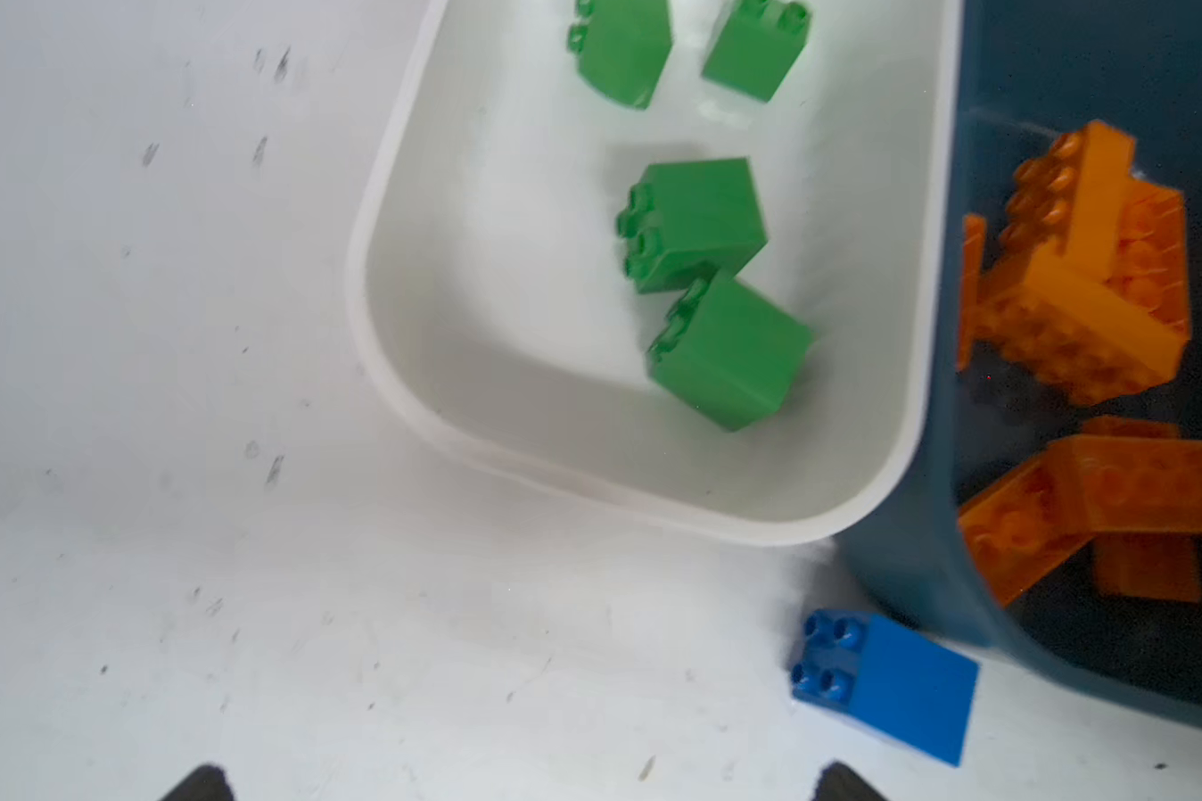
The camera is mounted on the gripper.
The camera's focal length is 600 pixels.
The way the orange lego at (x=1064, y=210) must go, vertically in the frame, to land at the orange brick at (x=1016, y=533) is down.
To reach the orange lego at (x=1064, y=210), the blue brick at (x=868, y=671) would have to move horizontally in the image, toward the right.
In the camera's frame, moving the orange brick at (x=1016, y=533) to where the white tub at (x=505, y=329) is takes 7.5 inches left, 2.8 inches up and 0.1 inches forward.
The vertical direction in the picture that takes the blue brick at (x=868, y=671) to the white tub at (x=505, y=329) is up.
